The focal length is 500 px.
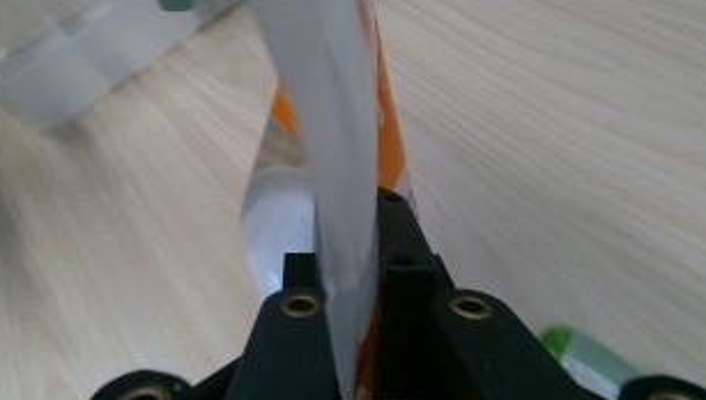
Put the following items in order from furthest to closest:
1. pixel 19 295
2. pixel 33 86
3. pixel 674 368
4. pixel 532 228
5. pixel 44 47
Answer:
pixel 44 47, pixel 33 86, pixel 19 295, pixel 532 228, pixel 674 368

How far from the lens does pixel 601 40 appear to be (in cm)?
28.0

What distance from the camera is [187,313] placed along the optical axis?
8.93 inches

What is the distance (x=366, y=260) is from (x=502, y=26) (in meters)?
0.261

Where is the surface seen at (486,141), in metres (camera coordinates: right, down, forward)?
(0.065, -0.029, 0.254)

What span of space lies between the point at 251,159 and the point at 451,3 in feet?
0.531

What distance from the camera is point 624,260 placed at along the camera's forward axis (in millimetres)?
212

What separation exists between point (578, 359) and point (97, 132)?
289 mm

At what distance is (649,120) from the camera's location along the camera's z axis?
24.6cm

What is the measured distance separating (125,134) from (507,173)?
0.737 ft

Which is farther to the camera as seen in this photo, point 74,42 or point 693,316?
point 74,42

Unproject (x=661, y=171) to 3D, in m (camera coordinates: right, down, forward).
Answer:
(0.134, -0.013, 0.231)

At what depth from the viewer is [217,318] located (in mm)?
223

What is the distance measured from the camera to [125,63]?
31.6 cm

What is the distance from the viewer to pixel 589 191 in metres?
0.231

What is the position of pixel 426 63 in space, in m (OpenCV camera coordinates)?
(0.042, -0.079, 0.292)

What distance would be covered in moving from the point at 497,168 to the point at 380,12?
0.143 metres

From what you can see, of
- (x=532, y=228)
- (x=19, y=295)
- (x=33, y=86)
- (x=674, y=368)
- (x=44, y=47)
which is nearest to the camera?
(x=674, y=368)

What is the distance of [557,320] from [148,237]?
7.68 inches

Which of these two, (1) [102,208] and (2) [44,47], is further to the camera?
(2) [44,47]

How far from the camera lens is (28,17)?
367 millimetres

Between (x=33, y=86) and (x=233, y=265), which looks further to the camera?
(x=33, y=86)

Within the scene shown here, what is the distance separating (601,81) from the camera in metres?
0.264
